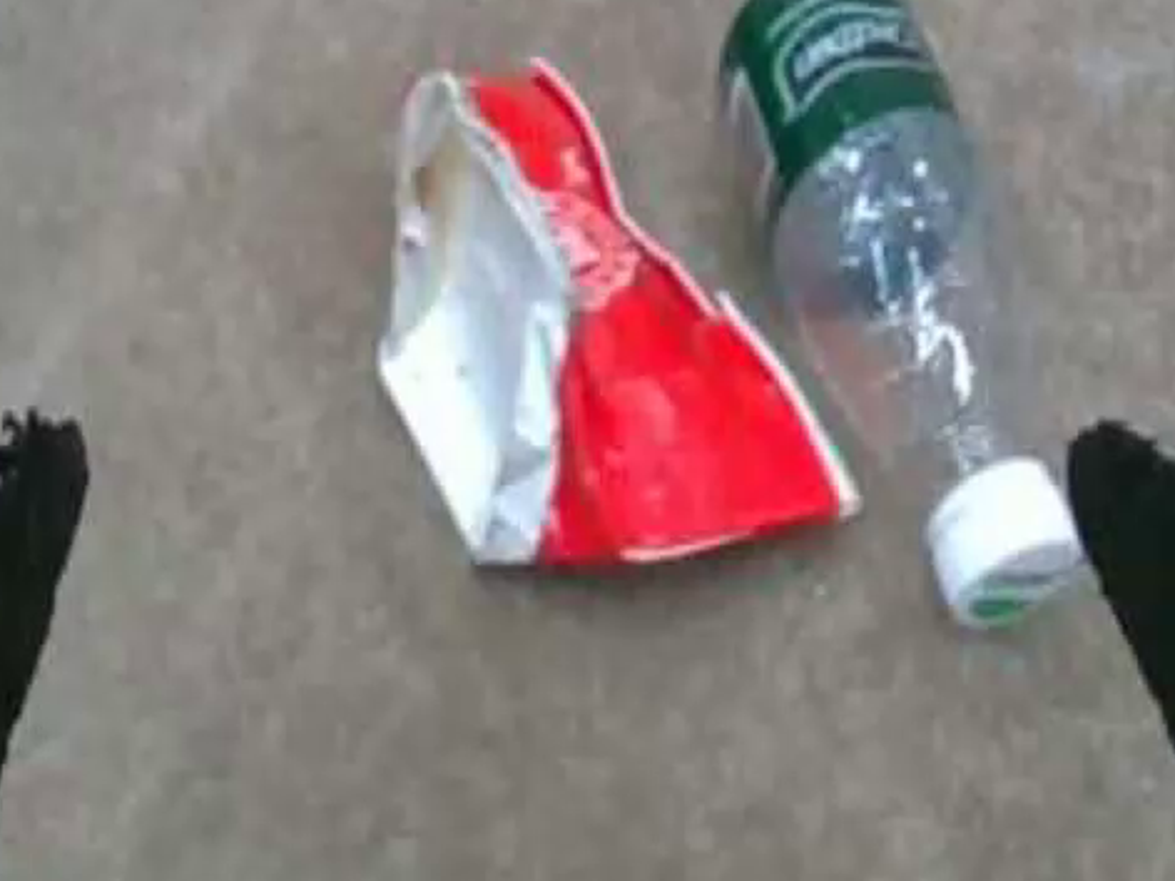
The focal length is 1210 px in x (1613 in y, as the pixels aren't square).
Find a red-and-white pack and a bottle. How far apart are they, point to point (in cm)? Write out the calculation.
Red-and-white pack: at (601, 411), depth ≈ 30.4 cm
Bottle: at (832, 88), depth ≈ 31.7 cm
Gap across the image ≈ 8.9 cm
Depth gap = 31.7 − 30.4 = 1.3 cm
Distance = √(gap across the image² + depth gap²) = √(8.9² + 1.3²) = 9.0 cm
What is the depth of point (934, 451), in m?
0.292
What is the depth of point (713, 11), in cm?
43.2
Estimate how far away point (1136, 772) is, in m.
0.283
